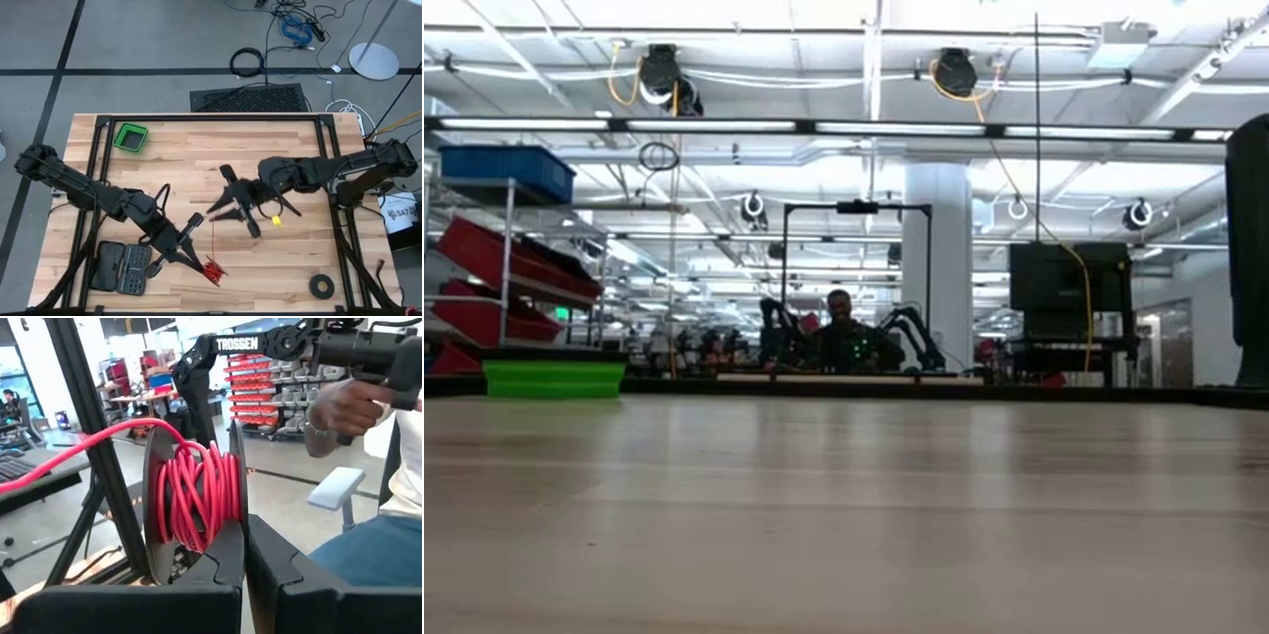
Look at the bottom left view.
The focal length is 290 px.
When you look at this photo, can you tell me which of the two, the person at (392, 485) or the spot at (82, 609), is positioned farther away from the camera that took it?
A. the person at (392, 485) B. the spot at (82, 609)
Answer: A
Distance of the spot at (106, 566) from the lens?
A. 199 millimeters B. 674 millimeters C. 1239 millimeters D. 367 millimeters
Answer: B
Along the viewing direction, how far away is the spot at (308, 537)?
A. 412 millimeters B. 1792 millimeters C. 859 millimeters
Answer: B
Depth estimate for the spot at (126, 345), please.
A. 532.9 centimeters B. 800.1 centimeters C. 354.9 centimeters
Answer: A
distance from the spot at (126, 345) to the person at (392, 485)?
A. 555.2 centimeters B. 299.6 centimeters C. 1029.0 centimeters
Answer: A
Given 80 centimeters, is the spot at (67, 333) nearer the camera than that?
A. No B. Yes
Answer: B
